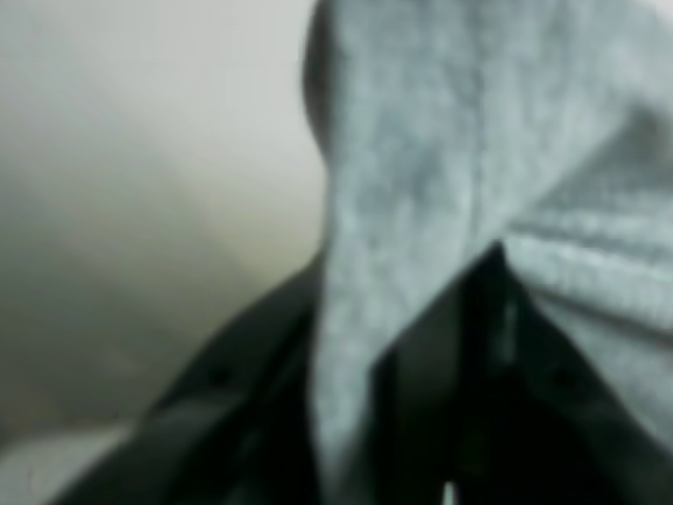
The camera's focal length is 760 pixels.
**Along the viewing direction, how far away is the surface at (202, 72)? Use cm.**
Maybe 49 cm.

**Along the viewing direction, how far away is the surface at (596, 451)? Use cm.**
Maybe 7 cm.

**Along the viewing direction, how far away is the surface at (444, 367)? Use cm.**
Maybe 9 cm.

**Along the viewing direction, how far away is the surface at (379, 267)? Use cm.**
Maybe 10 cm.

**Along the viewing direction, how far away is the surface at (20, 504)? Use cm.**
Maybe 63 cm.

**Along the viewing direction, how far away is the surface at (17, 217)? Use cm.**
Maybe 57 cm.

